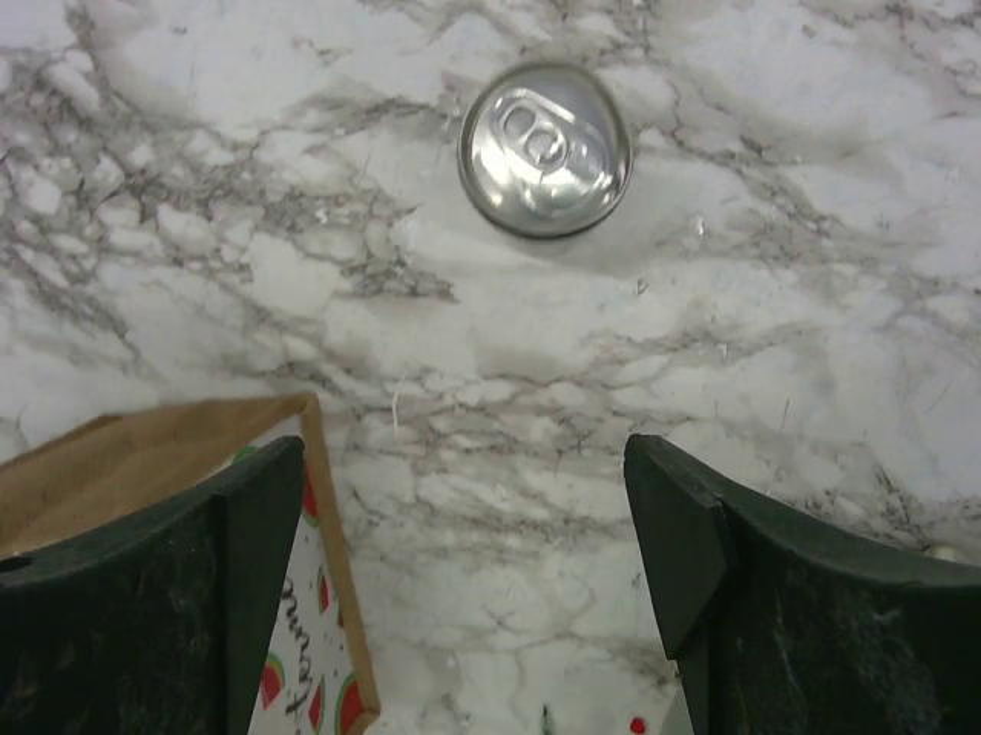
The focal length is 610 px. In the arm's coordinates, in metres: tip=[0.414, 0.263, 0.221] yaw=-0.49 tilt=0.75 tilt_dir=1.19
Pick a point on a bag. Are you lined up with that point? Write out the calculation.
Bag: at (117, 466)
Going straight down, the gripper lands at: (511, 356)
Offset right in the image ≈ -0.181 m
Offset up in the image ≈ -0.043 m
Image right, in the arm's axes = (cos(yaw), sin(yaw)) = (cos(-0.49), sin(-0.49)) = (0.882, -0.471)
Image up, in the arm's axes = (-sin(yaw), cos(yaw)) = (0.471, 0.882)
Move = offset right × image right + offset up × image up = -0.181 × (0.882, -0.471) + (-0.043) × (0.471, 0.882) = (-0.180, 0.047) m
Target = tip + move = (0.414, 0.263) + (-0.180, 0.047) = (0.234, 0.310) m
Distance to move = √((-0.180)² + 0.047²) = 0.186 m
Lined up (within 0.02 m)? 0.186 ≥ 0.02, so no
